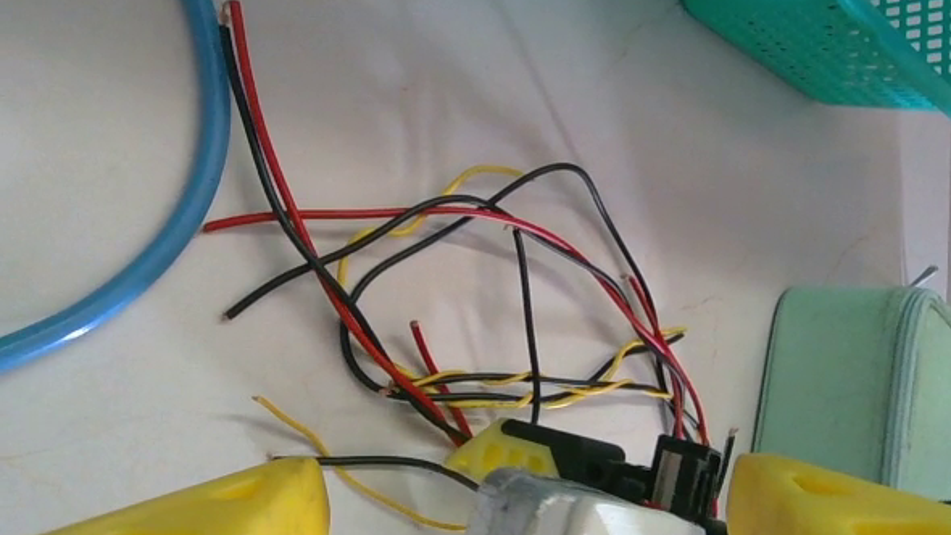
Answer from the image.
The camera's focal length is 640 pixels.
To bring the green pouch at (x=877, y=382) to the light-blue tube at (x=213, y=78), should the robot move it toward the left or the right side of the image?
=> left
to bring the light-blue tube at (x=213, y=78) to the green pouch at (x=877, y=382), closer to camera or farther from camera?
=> farther
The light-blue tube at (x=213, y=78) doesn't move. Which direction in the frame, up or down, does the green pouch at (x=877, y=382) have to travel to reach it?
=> up
